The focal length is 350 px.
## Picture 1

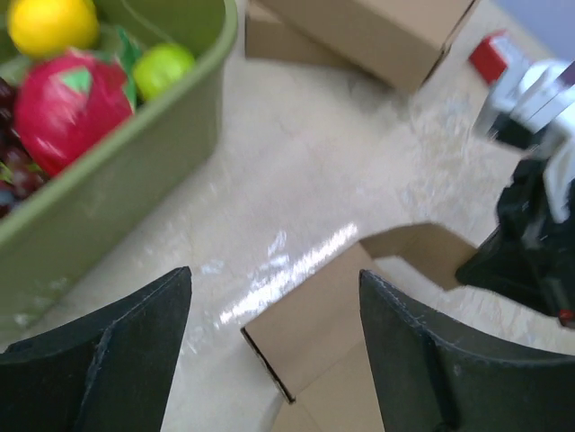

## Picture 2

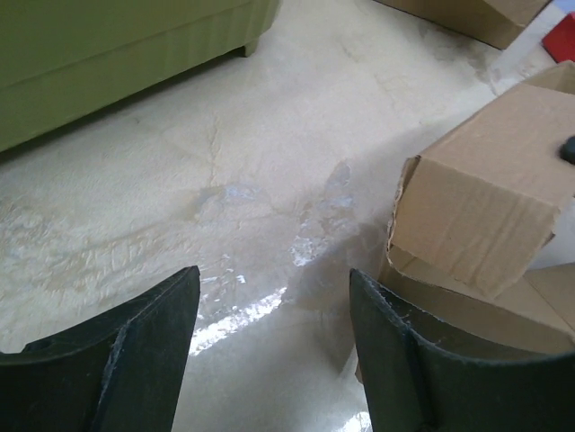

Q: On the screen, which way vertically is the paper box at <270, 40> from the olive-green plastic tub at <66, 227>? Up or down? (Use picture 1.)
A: Up.
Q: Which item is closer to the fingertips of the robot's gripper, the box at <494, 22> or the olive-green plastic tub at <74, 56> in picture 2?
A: The olive-green plastic tub.
